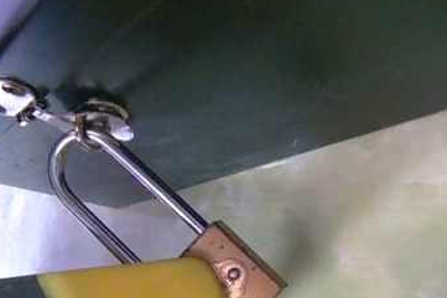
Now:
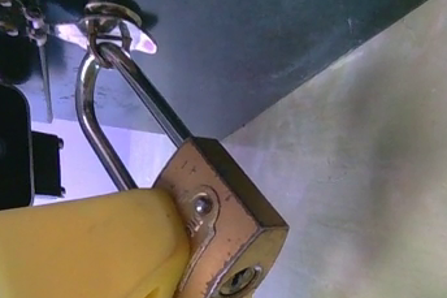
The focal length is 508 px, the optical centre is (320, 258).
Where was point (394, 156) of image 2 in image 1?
[344, 229]
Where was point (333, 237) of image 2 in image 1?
hidden
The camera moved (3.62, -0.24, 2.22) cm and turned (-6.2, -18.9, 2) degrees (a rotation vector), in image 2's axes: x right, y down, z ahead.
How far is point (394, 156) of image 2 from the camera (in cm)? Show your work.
Same point in image 1: (344, 229)
Lens distortion: small
With the camera's turn undone = (344, 229) rotated by (6.2, 18.9, -2) degrees = (521, 164)
Shift in x = 521 - 394 = 127 px
Pixels from centre = 521 - 320 = 201 px
Depth = (focal length · move right - pixels from centre · move ahead) / shift = (508 · 3.62 - 201 · 2.22) / 127 = (1838.96 - 446.22) / 127 = 1392.74 / 127 = 11.0 cm
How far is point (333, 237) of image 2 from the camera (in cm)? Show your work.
Same point in image 1: hidden, so can't triangulate
Depth by eye ≈ 13.4 cm
